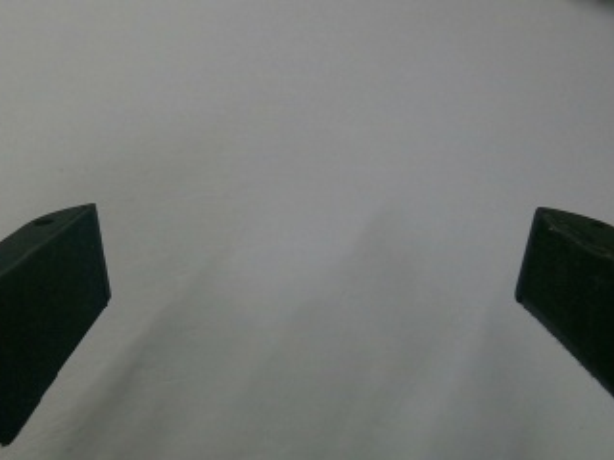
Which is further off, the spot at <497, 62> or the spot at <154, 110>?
the spot at <497, 62>
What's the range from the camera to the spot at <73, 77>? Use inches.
about 6.4 inches
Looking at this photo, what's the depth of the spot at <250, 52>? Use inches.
about 7.3 inches
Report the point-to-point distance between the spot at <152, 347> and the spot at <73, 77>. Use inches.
about 4.7 inches
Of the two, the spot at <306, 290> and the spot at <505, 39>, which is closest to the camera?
the spot at <306, 290>
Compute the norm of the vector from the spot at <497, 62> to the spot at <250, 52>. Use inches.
about 4.6 inches
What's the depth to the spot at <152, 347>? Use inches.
about 4.6 inches
